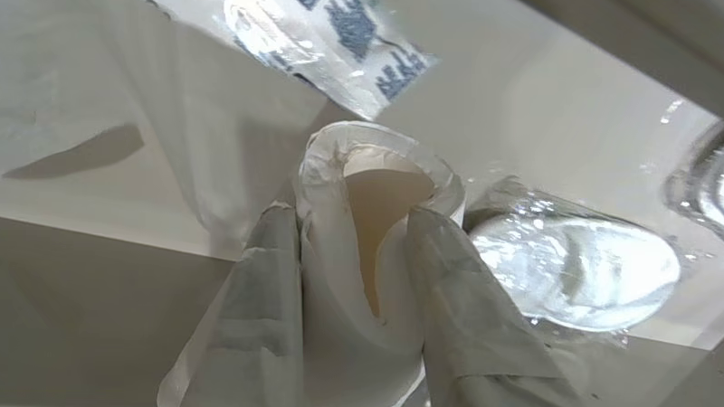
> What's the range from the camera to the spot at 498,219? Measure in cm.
About 47 centimetres.
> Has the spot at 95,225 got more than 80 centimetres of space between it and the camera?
No.
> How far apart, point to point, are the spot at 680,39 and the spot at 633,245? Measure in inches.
About 7 inches.
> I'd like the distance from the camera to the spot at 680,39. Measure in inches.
About 18 inches.
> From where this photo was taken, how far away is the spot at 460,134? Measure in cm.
About 44 centimetres.
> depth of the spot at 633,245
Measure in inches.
About 21 inches.
